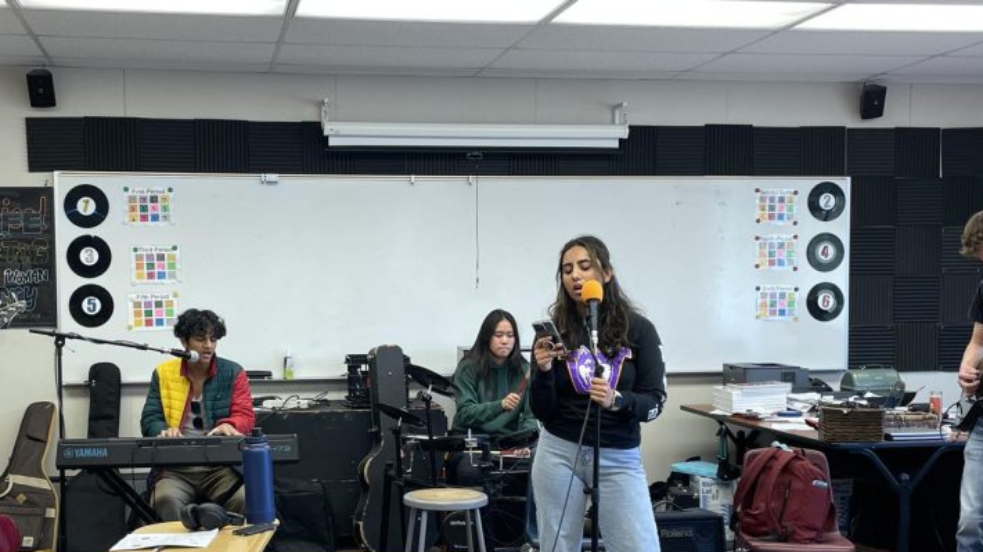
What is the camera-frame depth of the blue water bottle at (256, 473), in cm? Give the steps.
Opposite edges: (255, 429), (261, 528)
True size across the view ≈ 27.3 cm
Size in pixels = √((261 − 255)² + (528 − 429)²) = 99 px
Focal length ≈ 1030 px
Depth = focal length × true size ÷ size in pixels = 1030 × 27.3 ÷ 99 = 284.0 cm
